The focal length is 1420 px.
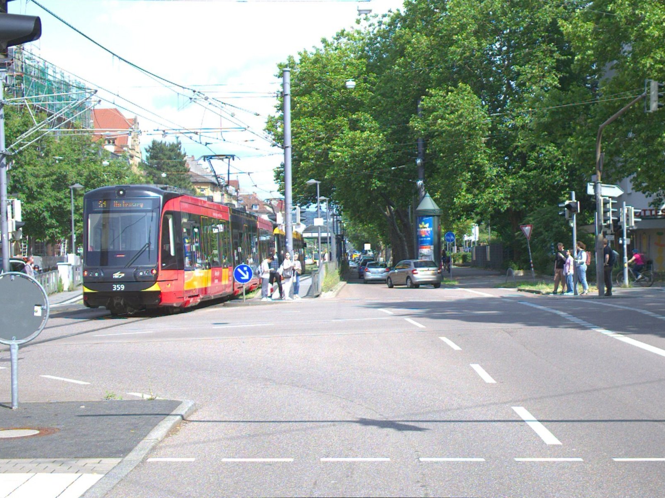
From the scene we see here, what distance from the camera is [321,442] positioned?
11.3 m

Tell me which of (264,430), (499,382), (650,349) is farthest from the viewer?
(650,349)

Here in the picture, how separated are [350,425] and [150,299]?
976 inches

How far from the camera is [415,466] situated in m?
10.1

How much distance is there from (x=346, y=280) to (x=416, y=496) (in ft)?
162

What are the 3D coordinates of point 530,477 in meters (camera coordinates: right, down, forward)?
(1.33, 1.52, 9.55)

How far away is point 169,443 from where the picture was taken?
11.2 meters

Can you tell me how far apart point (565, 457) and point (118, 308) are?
2626 cm

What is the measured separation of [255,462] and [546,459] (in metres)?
2.11

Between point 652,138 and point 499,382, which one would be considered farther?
point 652,138

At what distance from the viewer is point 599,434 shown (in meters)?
11.9

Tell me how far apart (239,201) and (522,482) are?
44.2 meters

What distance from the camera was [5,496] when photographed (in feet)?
29.0

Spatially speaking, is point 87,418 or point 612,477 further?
point 87,418

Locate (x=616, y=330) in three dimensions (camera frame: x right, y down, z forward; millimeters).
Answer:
(5532, 1589, 27701)

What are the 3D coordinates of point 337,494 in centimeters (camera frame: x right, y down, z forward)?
(3, 151, 883)

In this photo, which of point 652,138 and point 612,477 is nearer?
point 612,477

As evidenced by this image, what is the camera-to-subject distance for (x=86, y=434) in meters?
11.6

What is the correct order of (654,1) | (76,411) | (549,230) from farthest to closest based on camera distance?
(549,230) → (654,1) → (76,411)

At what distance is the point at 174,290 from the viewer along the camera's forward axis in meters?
36.3

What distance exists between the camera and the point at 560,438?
1159 cm

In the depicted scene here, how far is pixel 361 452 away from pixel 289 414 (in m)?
2.76

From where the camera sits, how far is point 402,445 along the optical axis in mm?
11237
